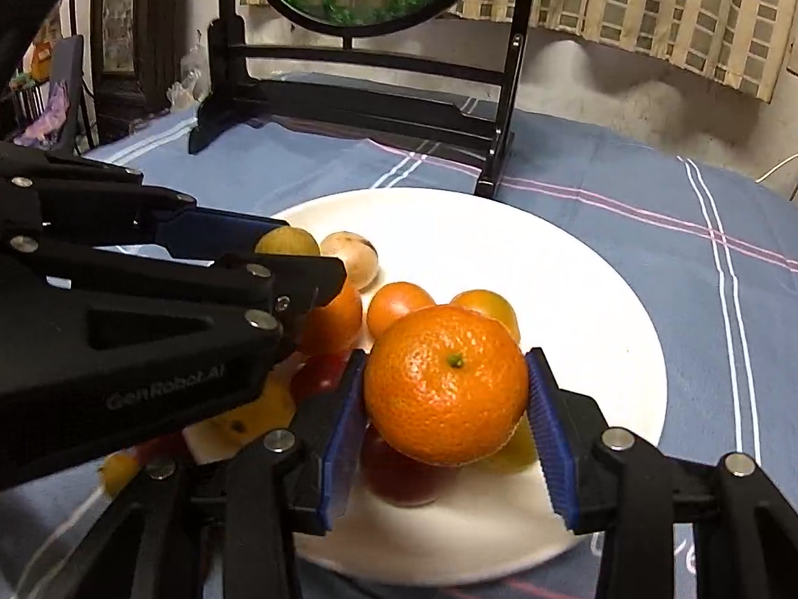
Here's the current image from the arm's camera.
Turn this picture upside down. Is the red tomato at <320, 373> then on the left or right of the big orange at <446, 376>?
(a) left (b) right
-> b
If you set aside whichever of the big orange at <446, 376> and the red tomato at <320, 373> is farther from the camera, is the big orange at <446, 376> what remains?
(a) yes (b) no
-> a
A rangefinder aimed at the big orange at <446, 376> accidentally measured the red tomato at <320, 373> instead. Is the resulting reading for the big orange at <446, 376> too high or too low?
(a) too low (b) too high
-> b
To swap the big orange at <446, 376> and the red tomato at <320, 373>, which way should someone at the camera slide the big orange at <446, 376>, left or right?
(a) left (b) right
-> a
